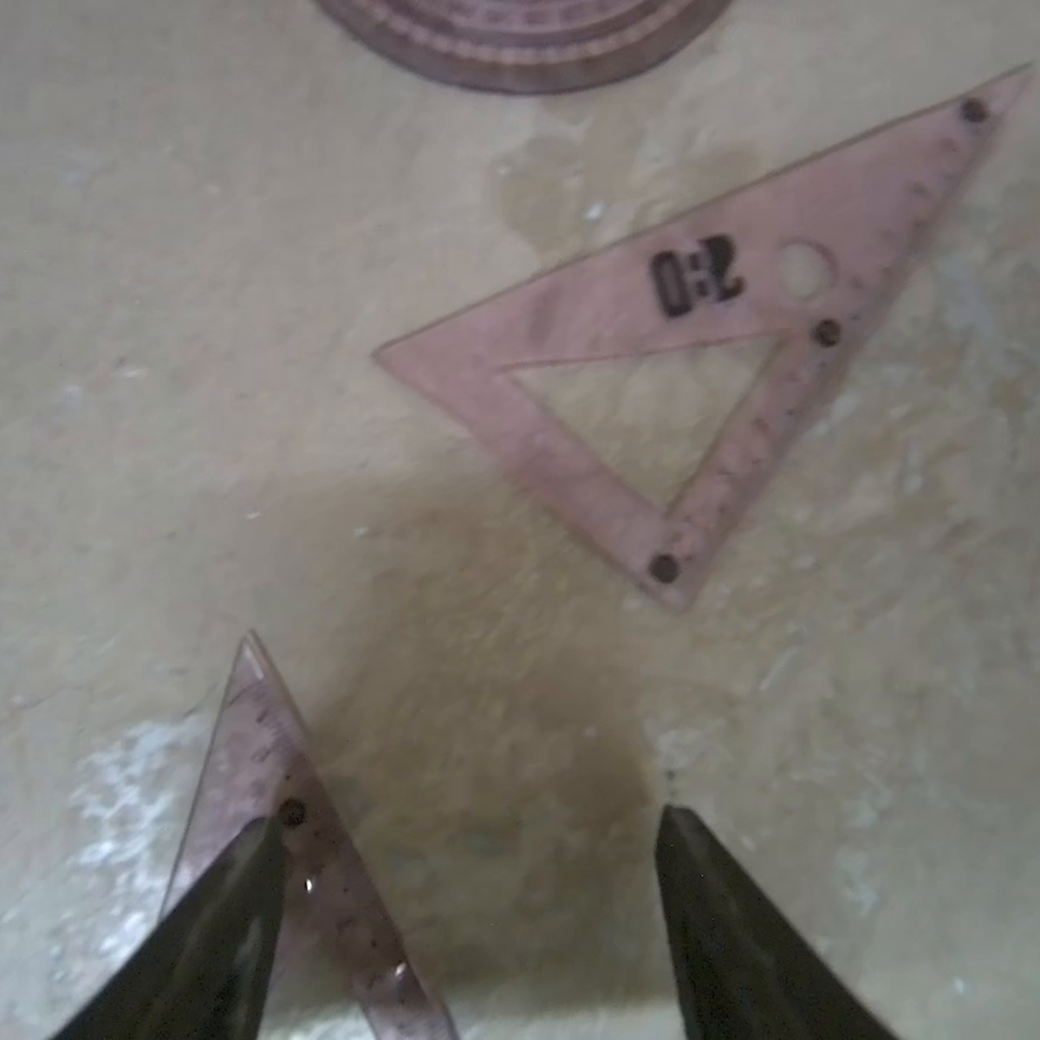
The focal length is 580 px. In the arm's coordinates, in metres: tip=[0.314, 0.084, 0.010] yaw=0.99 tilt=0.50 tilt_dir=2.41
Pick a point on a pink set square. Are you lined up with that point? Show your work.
Pink set square: at (271, 747)
Where the gripper would land: (470, 833)
Error right in the image ≈ -0.034 m
Error up in the image ≈ 0.015 m
Image right, in the arm's axes = (cos(yaw), sin(yaw)) = (cos(0.99), sin(0.99)) = (0.549, 0.836)
Image up, in the arm's axes = (-sin(yaw), cos(yaw)) = (-0.836, 0.549)
Move = error right × image right + error up × image up = -0.034 × (0.549, 0.836) + 0.015 × (-0.836, 0.549) = (-0.031, -0.020) m
Target = tip + move = (0.314, 0.084) + (-0.031, -0.020) = (0.283, 0.064) m
Distance to move = √((-0.031)² + (-0.020)²) = 0.037 m
Lined up (within 0.02 m)? 0.037 ≥ 0.02, so no
